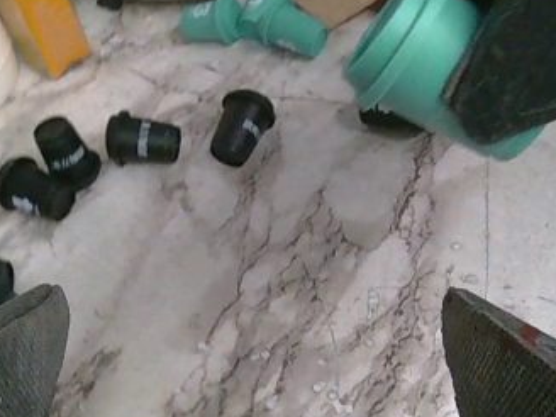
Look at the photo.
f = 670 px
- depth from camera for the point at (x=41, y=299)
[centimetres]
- 13.3 cm, roughly.
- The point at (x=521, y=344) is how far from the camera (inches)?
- It's about 4.2 in away.
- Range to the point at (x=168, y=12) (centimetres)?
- The point at (x=168, y=12) sits about 55.6 cm away.
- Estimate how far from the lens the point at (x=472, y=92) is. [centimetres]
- Estimated at 14.1 cm.
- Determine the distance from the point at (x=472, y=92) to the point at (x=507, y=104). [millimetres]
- About 8 mm apart.
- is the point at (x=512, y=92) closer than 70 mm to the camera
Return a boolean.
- false
